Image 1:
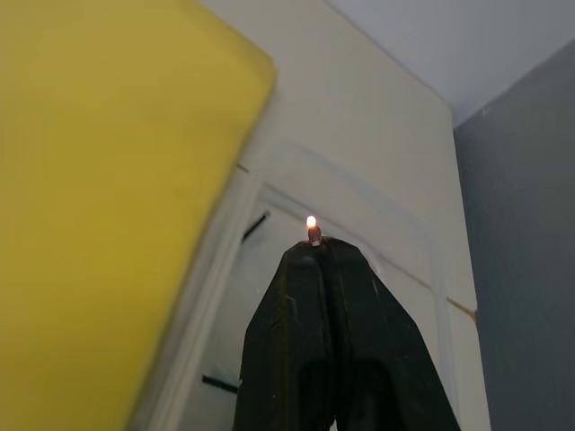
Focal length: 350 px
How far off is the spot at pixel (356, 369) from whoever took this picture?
Depth: 59mm.
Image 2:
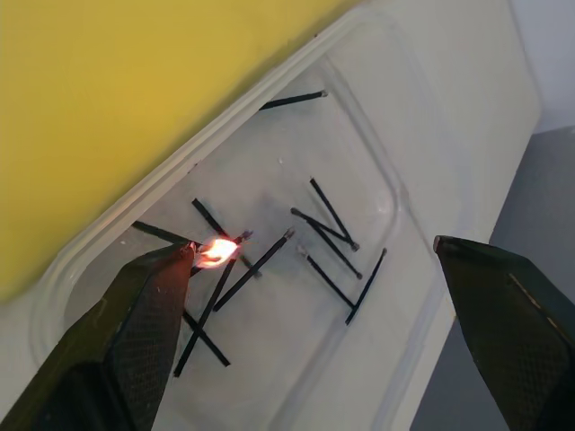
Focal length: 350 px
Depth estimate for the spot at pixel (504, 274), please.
I'd say 73mm.
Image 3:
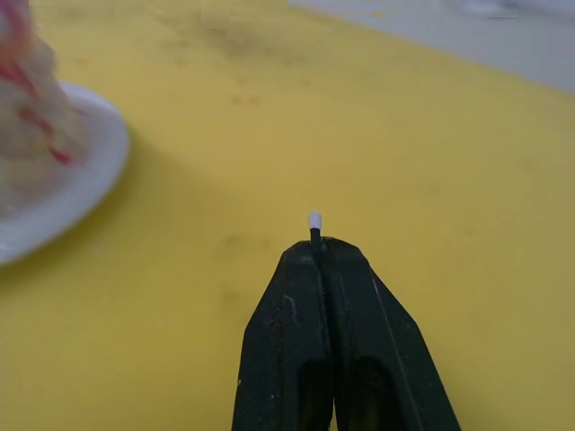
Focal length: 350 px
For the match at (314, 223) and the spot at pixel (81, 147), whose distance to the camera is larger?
The spot at pixel (81, 147) lies farther out.
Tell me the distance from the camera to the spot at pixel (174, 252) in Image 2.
Close to 91mm.
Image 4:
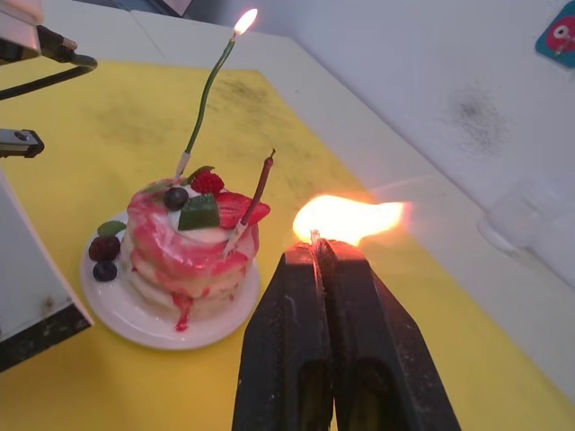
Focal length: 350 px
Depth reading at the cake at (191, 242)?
About 202mm from the camera.
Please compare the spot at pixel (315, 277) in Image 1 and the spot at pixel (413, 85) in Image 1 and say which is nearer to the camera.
That would be the spot at pixel (315, 277) in Image 1.
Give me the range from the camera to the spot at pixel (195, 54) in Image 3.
The camera is 244mm from the spot at pixel (195, 54) in Image 3.
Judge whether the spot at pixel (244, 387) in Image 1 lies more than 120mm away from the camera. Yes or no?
No.
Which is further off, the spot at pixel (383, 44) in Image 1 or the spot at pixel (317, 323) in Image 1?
The spot at pixel (383, 44) in Image 1.
